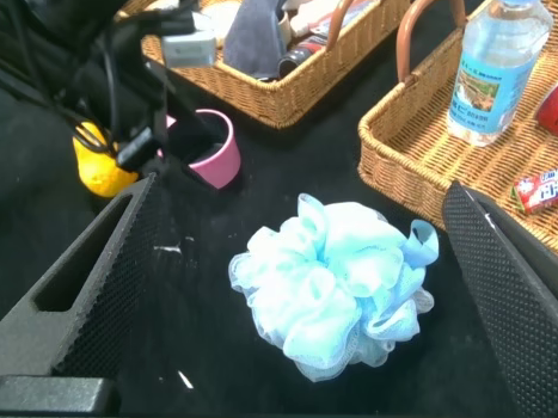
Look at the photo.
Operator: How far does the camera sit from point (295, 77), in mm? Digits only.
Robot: 451
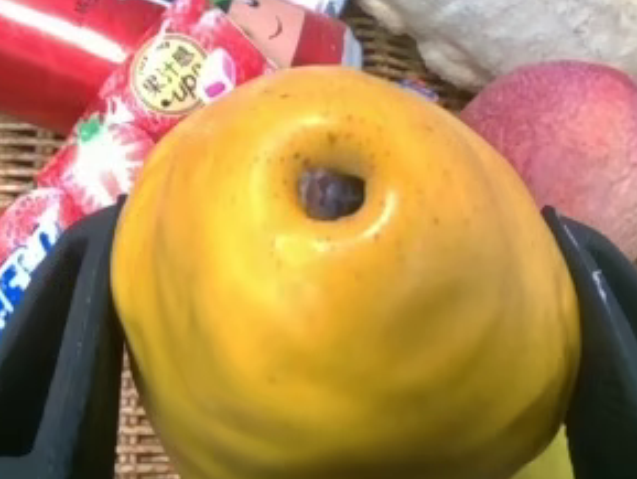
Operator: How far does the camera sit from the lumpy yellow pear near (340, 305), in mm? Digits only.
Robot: 73
